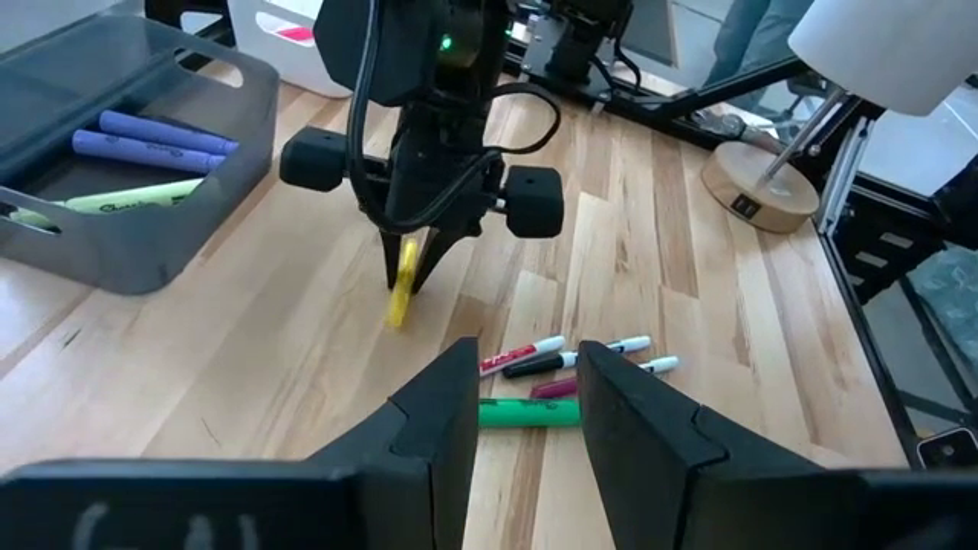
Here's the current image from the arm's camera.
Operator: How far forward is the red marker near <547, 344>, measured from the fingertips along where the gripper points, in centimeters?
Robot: About 24.4 centimeters.
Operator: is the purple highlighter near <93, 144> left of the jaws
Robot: Yes.
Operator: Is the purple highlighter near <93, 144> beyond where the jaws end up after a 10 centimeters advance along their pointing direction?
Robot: Yes.
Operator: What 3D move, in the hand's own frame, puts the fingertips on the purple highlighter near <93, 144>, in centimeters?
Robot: 31.1 centimeters to the left / 2.5 centimeters up / 28.3 centimeters forward.
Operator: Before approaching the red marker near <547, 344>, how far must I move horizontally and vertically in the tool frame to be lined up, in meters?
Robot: 0.032 meters to the right / 0.122 meters down.
